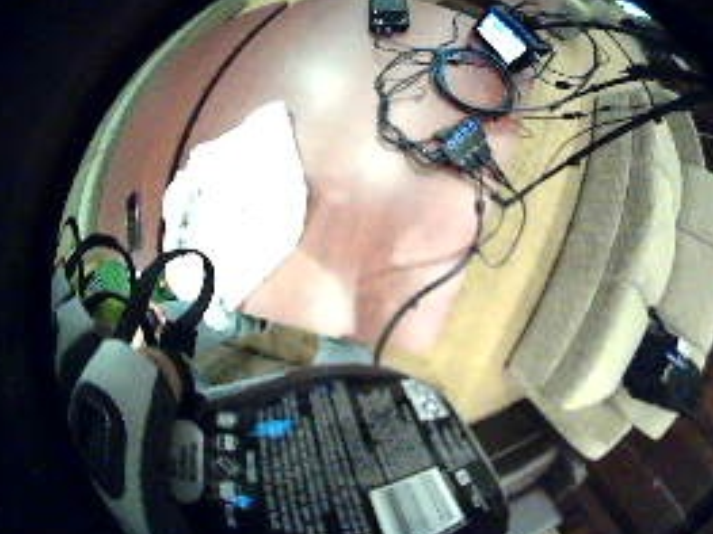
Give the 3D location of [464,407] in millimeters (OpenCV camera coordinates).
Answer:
(562, 733, 821)

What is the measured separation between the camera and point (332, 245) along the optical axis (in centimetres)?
33.5

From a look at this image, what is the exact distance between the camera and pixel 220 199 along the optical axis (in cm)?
30.3

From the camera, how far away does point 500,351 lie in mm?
807

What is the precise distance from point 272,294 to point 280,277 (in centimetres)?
3.5

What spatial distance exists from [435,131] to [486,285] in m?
0.780

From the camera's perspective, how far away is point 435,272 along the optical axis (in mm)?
336

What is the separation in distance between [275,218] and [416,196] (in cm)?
22.3

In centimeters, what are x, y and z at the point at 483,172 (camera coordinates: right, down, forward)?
(20.5, -16.6, 28.9)

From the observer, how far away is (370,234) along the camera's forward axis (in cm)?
32.9

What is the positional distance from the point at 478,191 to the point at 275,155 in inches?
13.03

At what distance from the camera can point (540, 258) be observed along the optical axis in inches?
30.68

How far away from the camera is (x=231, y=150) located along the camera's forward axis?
0.285 metres

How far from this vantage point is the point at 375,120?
0.949 ft

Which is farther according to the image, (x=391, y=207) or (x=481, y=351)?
(x=481, y=351)

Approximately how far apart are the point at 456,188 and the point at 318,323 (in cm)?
33.7

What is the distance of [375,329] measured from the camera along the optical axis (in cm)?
36.2

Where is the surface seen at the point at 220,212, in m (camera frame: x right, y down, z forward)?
(-0.227, -0.096, 0.308)

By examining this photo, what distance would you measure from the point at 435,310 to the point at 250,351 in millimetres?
1037

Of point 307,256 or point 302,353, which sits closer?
point 307,256
